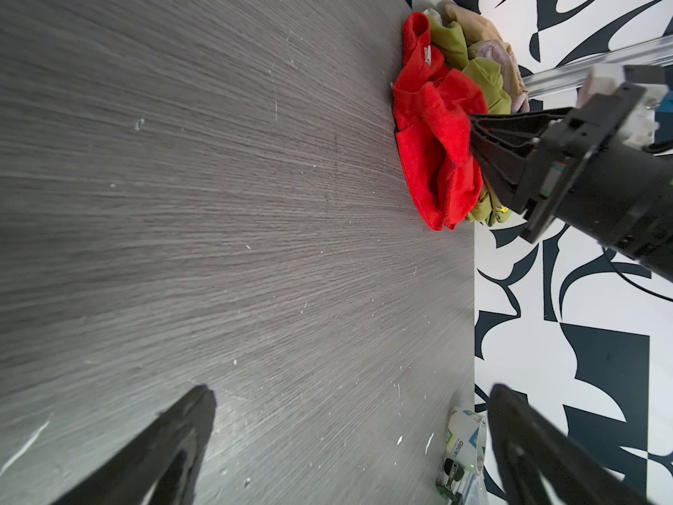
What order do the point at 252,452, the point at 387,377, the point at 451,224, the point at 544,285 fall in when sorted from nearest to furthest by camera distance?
the point at 252,452 < the point at 387,377 < the point at 451,224 < the point at 544,285

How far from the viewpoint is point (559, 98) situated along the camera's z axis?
22.53 inches

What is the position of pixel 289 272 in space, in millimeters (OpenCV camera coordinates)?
(-32, 12, 199)

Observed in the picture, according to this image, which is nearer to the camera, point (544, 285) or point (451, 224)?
point (451, 224)

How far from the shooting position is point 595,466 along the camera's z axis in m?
0.062

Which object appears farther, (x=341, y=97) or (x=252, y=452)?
(x=341, y=97)

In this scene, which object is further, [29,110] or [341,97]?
[341,97]

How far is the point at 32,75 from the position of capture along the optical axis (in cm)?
10.1

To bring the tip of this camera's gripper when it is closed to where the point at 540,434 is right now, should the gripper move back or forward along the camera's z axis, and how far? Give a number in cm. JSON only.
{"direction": "back", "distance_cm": 2.5}

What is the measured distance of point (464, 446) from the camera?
0.472m

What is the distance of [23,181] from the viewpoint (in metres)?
0.101

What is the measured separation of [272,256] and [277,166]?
56mm

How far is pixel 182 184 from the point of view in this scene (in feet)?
0.463

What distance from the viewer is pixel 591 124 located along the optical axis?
0.496 ft

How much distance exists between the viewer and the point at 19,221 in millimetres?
100

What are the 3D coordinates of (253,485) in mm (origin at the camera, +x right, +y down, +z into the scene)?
(-51, 134, 181)

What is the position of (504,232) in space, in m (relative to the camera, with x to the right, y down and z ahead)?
(0.401, -0.045, 0.657)

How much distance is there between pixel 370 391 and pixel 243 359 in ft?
0.543

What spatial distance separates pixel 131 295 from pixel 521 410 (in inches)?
5.94

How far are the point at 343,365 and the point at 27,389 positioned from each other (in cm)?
19.4

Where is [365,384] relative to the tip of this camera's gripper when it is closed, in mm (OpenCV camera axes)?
(27, 74, 187)

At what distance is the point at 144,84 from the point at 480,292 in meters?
0.746

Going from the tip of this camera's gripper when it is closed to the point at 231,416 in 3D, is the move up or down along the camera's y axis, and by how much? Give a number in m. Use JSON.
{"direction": "down", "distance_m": 0.041}

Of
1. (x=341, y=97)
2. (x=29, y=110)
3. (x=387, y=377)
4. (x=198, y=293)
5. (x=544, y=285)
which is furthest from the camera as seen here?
(x=544, y=285)

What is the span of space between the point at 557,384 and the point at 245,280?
74.7 cm

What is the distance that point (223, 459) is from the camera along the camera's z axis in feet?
0.540

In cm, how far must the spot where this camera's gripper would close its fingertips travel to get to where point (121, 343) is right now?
9.9
